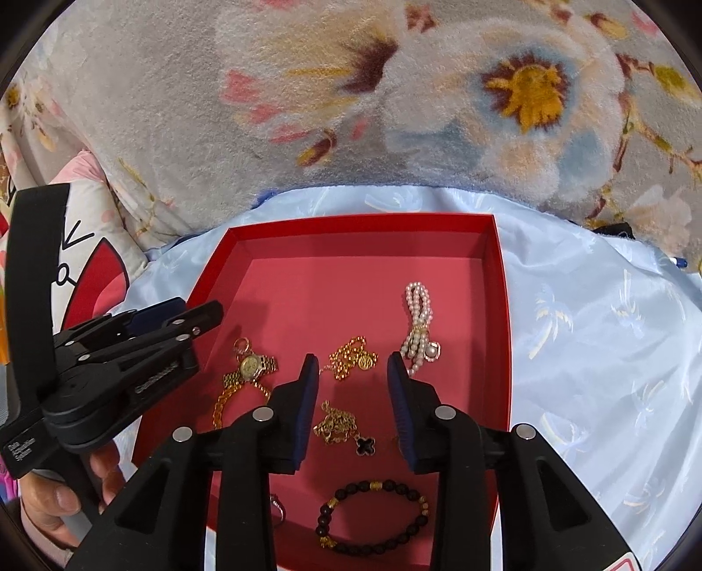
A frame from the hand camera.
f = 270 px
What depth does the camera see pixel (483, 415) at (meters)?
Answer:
Its depth is about 0.145 meters.
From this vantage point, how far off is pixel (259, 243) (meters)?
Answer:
Estimated at 0.258 meters.
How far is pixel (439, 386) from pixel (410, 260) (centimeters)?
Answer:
Around 10.8 centimeters.
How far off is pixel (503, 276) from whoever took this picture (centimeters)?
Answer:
The depth is 14.3 centimeters.
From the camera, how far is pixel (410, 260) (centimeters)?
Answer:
I'd estimate 22.6 centimeters.
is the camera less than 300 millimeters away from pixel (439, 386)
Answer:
Yep
